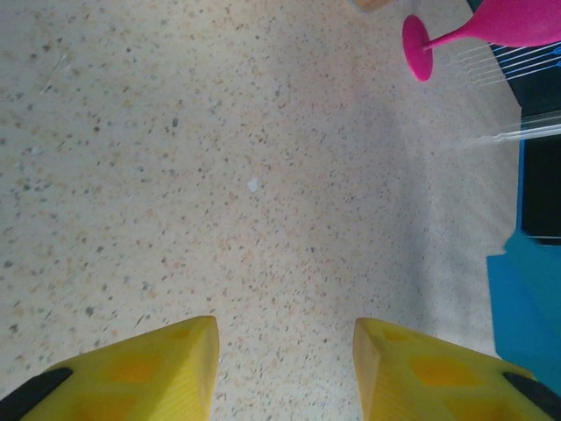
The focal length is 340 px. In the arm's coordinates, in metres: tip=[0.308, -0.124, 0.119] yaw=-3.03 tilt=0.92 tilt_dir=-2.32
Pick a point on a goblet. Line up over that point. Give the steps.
Goblet: at (517, 22)
Going straight down, the gripper lands at: (132, 289)
Gap right in the picture ≈ 0.303 m
Gap up in the picture ≈ 0.227 m
Picture right, in the arm's axes = (cos(yaw), sin(yaw)) = (cos(-3.03), sin(-3.03)) = (-0.994, -0.111)
Picture up, in the arm's axes = (-sin(yaw), cos(yaw)) = (0.111, -0.994)
Move = gap right * picture right + gap up * picture up = 0.303 * (-0.994, -0.111) + 0.227 * (0.111, -0.994) = (-0.276, -0.259) m
Target = tip + move = (0.308, -0.124) + (-0.276, -0.259) = (0.032, -0.383) m
Length of the move = sqrt((-0.276)^2 + (-0.259)^2) = 0.378 m
Already lined up (within 0.02 m)? 0.378 >= 0.02, so no
